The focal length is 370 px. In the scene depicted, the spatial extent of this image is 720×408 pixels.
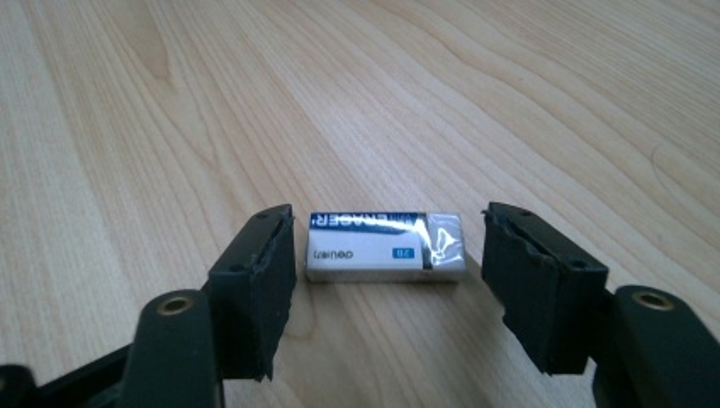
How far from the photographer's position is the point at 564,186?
124mm

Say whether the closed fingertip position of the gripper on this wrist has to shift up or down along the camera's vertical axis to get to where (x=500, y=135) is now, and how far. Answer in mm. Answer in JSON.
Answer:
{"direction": "up", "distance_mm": 32}

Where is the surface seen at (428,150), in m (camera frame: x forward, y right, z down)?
(0.131, 0.025, -0.019)

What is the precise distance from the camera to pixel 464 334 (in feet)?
0.329

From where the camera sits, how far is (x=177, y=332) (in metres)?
0.055

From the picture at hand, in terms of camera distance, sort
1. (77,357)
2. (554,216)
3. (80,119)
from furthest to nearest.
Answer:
(80,119) → (554,216) → (77,357)

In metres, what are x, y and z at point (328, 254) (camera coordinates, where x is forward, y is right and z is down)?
(0.103, -0.009, 0.014)

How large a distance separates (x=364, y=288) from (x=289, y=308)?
2.2 centimetres

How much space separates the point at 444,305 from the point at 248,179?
75 mm

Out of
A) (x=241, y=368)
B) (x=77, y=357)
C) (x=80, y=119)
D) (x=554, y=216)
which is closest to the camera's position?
(x=241, y=368)

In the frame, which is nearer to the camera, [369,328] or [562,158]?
[369,328]

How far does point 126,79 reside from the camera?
15.0cm

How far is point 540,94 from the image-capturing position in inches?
5.70

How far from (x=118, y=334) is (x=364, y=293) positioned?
0.225 feet

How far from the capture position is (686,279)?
0.354 feet

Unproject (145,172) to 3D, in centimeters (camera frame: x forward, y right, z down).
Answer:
(12.7, -7.4, -1.1)

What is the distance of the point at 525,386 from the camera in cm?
9.4

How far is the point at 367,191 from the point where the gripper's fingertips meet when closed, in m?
0.016

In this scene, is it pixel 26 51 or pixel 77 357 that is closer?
pixel 77 357

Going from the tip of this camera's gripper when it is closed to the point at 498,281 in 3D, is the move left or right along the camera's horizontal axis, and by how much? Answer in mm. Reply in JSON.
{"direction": "right", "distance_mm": 25}

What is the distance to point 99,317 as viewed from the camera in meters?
0.103

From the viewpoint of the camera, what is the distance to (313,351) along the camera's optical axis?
0.322 ft

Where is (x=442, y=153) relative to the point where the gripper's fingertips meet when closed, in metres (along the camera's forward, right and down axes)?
(0.018, 0.020, -0.024)

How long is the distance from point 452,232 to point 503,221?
0.040 ft

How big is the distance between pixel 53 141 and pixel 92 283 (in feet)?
0.205

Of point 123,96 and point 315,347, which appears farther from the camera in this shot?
point 123,96
